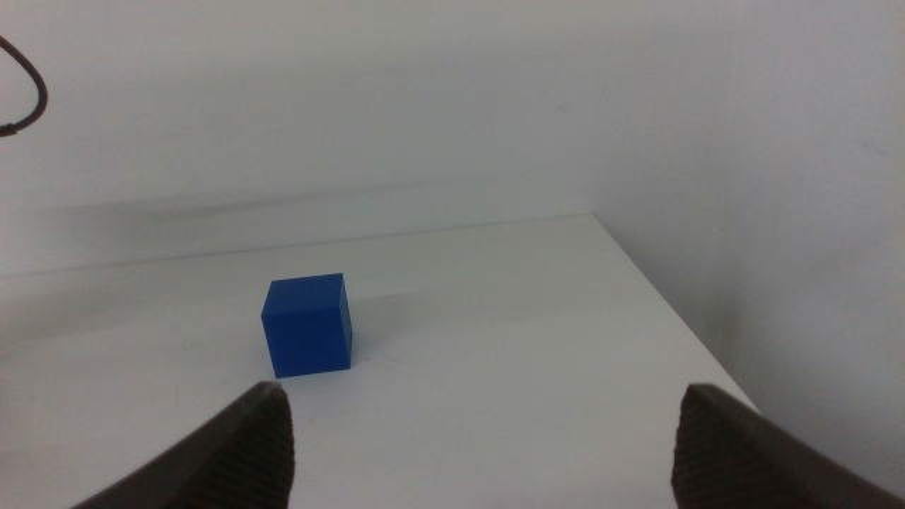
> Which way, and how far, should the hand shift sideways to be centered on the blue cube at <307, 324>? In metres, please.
left: 0.104 m
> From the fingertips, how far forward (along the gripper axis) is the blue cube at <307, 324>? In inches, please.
about 11.3 in
